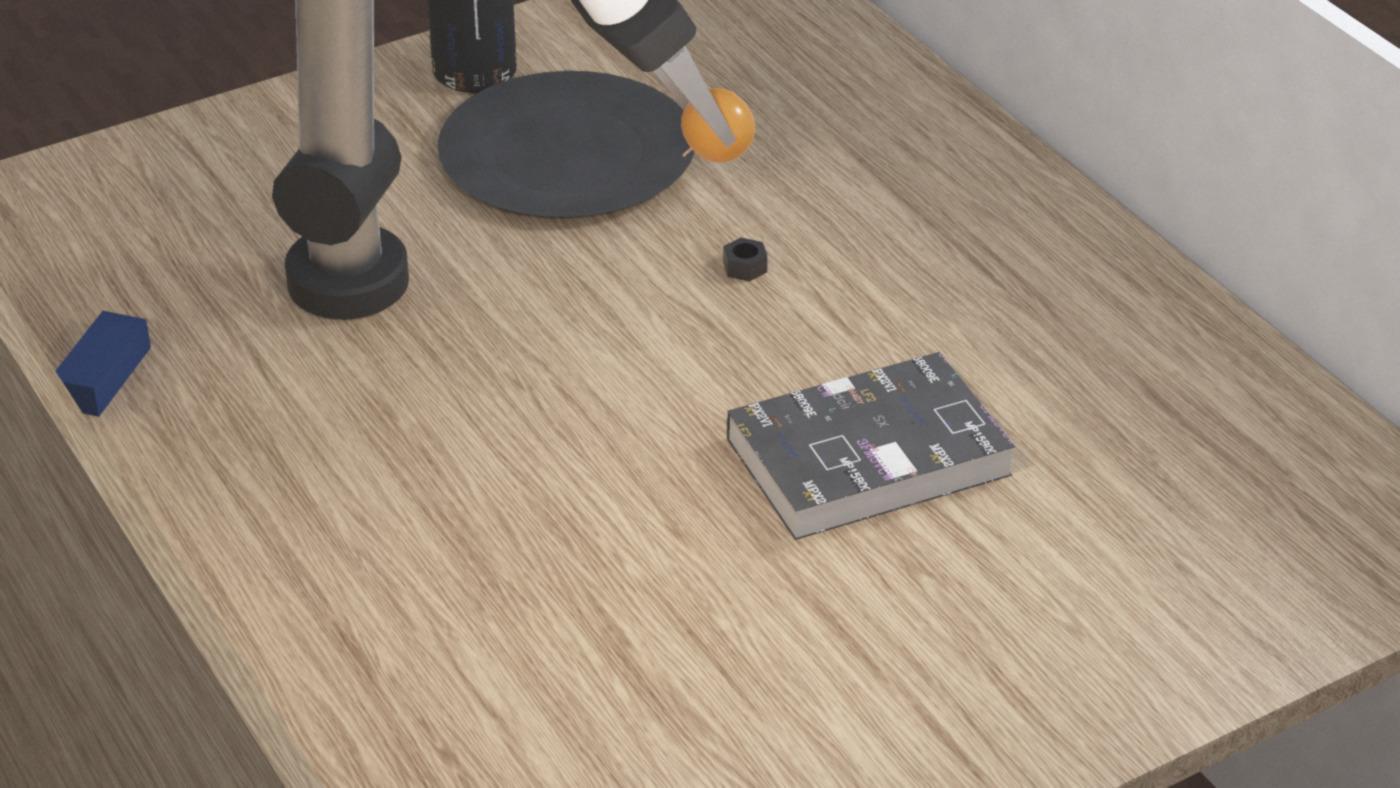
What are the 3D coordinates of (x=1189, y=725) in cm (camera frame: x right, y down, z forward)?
(38.2, 25.9, 205.3)

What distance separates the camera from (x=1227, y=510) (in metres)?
2.245

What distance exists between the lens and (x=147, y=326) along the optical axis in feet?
7.861

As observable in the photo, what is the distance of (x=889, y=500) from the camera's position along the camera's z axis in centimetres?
223.5

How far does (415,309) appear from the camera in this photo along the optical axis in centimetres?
245.7

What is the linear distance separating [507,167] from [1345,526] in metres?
0.905

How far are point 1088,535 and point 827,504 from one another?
0.731 feet

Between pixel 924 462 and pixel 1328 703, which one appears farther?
pixel 924 462

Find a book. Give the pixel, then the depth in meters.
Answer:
(868, 444), 2.259 meters

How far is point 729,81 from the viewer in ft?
9.044

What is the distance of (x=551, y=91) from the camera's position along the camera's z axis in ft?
8.929

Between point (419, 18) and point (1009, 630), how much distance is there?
6.964 feet

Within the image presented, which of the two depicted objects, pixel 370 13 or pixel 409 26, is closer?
pixel 370 13

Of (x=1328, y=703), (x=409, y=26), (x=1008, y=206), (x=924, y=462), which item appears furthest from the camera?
(x=409, y=26)

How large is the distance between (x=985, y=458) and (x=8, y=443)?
80.9 centimetres

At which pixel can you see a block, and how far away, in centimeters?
[104,360], 234.5 centimeters

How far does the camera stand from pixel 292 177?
2.360m

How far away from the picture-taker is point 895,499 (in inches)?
88.10

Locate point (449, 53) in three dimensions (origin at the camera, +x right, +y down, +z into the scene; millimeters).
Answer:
(-258, -350, 2708)
